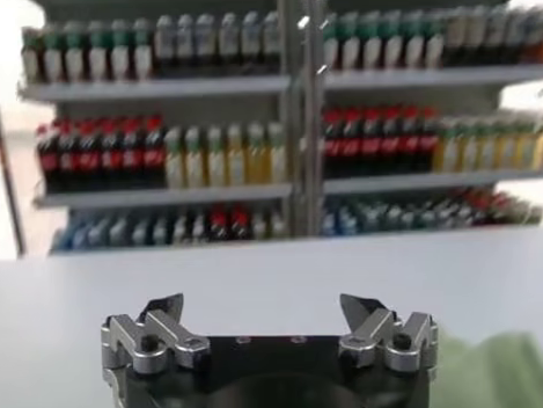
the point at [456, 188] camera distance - 1.66 m
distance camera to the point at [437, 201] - 1.63 m
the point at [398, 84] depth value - 1.33 m
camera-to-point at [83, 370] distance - 0.34 m
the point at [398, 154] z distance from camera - 1.40 m
